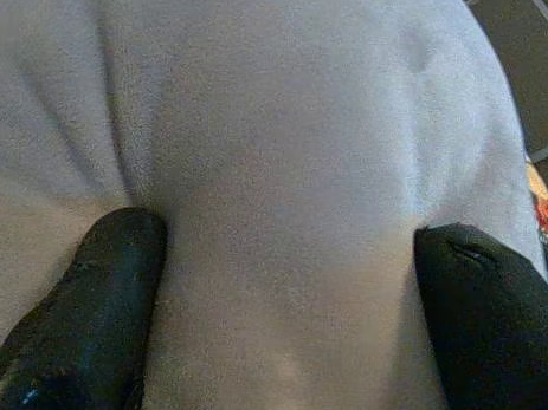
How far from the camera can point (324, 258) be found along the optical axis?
86 millimetres

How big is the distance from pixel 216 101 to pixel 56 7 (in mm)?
40

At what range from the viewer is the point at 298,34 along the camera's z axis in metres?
0.101

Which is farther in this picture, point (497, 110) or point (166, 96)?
point (497, 110)

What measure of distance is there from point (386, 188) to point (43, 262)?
6.8cm

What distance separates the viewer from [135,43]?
10.0cm

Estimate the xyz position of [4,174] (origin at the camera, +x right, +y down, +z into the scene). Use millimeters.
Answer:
(-55, -6, 96)

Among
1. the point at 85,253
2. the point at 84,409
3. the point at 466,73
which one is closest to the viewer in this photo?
the point at 84,409

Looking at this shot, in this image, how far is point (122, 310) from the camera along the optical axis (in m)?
0.073

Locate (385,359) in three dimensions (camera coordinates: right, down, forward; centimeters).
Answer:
(1.9, 2.6, 8.2)

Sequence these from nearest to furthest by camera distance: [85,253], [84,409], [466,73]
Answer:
[84,409] < [85,253] < [466,73]

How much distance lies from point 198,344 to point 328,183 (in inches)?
1.49

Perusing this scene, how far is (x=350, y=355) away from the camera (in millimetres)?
81

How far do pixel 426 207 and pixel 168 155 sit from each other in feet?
0.179

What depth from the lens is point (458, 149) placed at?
119 millimetres

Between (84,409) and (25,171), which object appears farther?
(25,171)

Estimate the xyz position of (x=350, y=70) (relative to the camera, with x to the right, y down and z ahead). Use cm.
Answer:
(1.6, -2.8, 10.2)

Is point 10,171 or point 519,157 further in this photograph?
point 519,157

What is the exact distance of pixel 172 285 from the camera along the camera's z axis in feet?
0.297

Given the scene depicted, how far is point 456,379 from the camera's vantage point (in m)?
0.081

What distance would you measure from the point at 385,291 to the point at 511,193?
6.1 cm

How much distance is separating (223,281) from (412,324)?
0.034m

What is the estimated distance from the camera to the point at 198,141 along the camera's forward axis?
9.8cm
